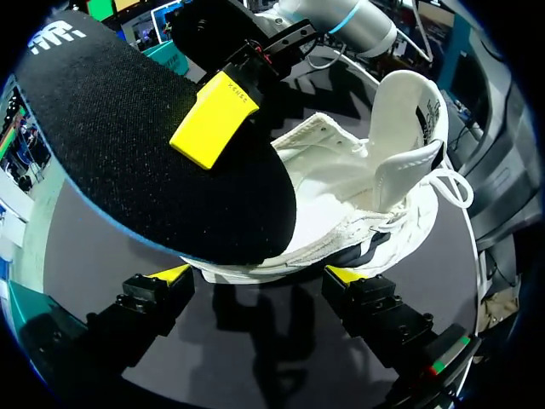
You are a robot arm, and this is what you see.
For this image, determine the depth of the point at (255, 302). approx. 16.0 centimetres
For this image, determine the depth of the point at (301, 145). approx. 11.3 centimetres
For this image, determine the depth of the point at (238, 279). approx. 16.0 centimetres
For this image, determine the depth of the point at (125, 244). approx. 18.7 centimetres
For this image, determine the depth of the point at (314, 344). approx. 13.5 centimetres
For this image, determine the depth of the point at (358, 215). approx. 7.6 centimetres
